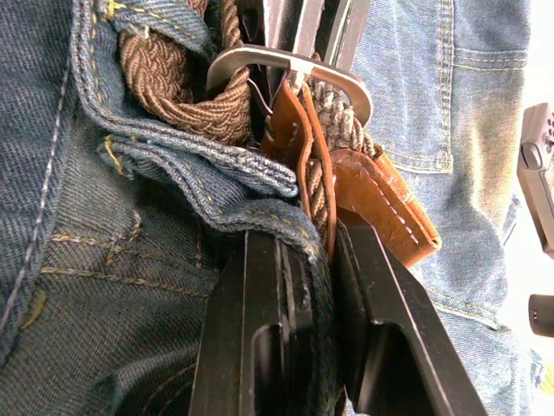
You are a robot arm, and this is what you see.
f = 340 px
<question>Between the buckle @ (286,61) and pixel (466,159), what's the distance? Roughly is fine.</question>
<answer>Best guess: 197 millimeters.</answer>
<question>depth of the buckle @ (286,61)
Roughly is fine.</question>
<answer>I'd estimate 79 millimeters.</answer>
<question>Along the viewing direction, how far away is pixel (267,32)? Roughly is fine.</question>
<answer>Looks like 82 millimeters.</answer>
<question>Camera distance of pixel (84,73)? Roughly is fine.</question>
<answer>About 71 millimeters.</answer>
